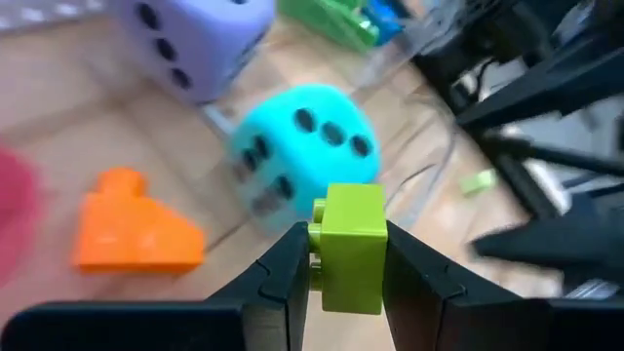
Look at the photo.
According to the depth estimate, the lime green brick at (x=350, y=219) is 94mm from the camera.
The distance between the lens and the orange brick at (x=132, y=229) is 172mm.
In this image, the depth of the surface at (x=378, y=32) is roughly 410mm.
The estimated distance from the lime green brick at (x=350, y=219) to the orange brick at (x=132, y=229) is 136mm.
